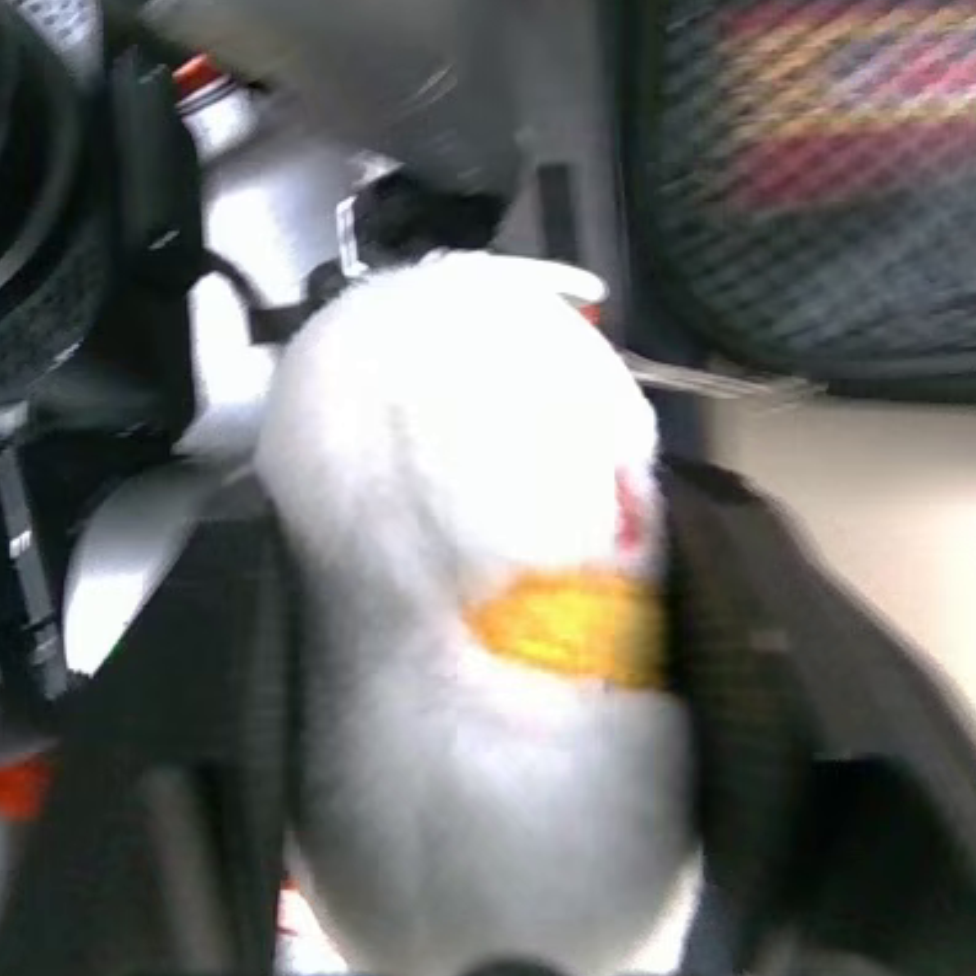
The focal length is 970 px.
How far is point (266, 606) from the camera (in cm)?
7.4
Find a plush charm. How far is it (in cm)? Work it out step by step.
Position in the image: (458, 448)
Endpoints: (304, 640), (662, 607)
Size in pixels = √((662 - 304)² + (640 - 607)²) = 360 px
True size ≈ 2.9 cm
Depth = focal length · true size / size in pixels = 970 · 2.9 / 360 = 7.8 cm
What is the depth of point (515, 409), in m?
0.080
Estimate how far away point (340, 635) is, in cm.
7.7
